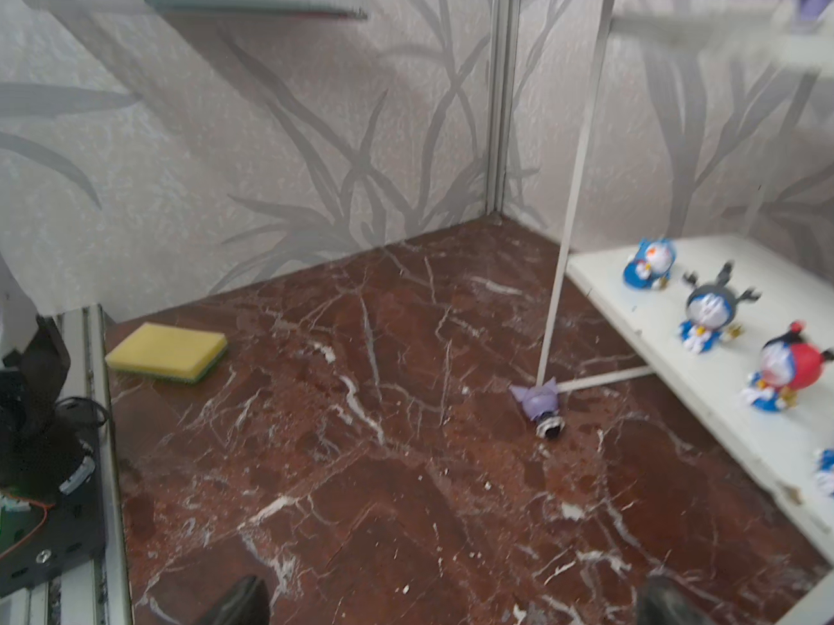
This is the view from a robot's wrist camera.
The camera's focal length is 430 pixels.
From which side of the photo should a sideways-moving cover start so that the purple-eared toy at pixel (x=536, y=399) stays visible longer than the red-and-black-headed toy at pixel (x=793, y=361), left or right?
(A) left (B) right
B
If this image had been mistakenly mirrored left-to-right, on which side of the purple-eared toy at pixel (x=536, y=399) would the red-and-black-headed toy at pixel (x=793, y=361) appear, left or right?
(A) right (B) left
B
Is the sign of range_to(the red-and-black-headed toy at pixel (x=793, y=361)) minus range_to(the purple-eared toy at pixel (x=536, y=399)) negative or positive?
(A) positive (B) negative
B
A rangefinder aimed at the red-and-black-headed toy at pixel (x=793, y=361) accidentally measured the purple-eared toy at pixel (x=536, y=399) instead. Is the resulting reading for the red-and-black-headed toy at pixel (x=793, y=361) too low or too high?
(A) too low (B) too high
B
